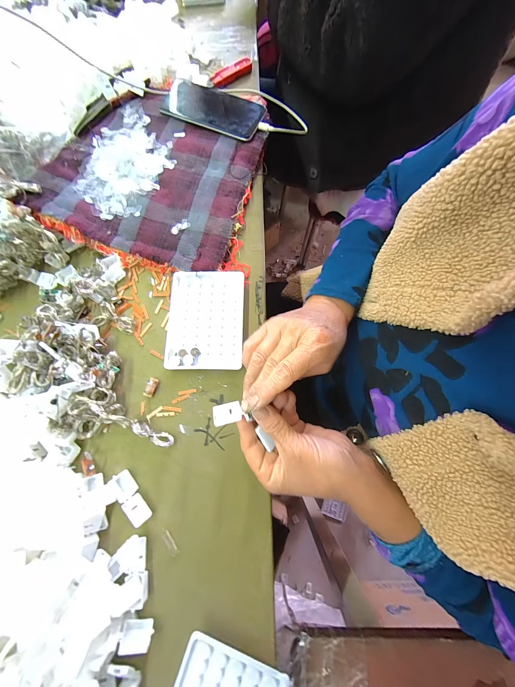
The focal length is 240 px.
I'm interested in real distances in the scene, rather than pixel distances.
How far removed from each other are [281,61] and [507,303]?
713 millimetres

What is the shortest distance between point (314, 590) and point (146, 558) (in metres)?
0.94

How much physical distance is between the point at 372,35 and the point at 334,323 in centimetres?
49.2

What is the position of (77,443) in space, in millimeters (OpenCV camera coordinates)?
(-207, 115, 275)

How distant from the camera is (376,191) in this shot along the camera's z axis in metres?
0.30

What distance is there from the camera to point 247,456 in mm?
233

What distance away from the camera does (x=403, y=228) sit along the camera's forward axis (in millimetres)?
222

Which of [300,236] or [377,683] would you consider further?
[300,236]

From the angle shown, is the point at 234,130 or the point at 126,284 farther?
the point at 234,130

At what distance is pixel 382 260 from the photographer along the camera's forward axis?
9.69 inches

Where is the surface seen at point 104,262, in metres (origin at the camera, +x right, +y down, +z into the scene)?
(-0.213, -0.113, 0.334)

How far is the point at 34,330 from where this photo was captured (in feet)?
0.93

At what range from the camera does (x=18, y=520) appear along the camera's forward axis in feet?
0.78

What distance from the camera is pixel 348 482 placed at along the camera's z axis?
8.05 inches

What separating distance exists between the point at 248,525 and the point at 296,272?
108.6 centimetres

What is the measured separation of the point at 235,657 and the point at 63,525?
0.659 ft

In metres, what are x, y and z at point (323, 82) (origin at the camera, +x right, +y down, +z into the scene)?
(0.123, -0.488, 0.449)

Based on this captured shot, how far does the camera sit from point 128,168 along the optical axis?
1.161 feet

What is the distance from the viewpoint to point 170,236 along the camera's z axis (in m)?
0.33

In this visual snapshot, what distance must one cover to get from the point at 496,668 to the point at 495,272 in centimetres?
41.1

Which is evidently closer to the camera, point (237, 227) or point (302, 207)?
point (237, 227)

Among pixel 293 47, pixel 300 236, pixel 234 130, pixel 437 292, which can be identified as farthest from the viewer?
pixel 300 236

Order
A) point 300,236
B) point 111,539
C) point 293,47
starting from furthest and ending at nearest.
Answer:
point 300,236 → point 293,47 → point 111,539
